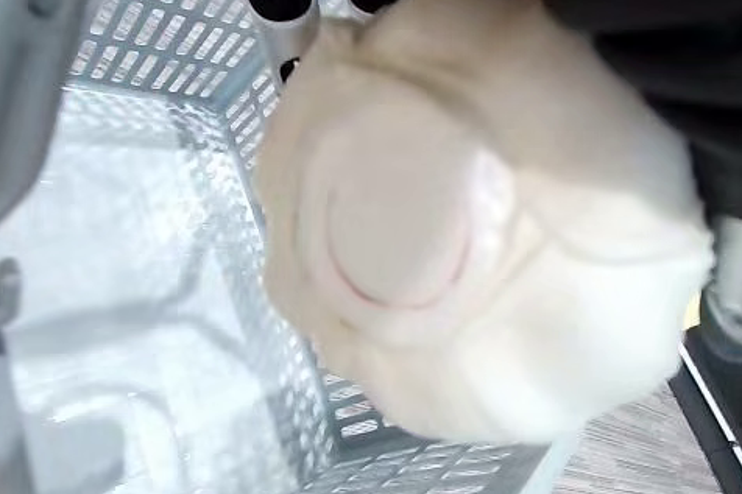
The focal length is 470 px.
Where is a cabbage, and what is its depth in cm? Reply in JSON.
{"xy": [459, 220], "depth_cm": 7.0}
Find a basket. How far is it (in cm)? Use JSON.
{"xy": [130, 343], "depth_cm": 28.9}
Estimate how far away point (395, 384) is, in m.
0.082
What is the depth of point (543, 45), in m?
0.068
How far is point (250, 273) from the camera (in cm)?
35.5
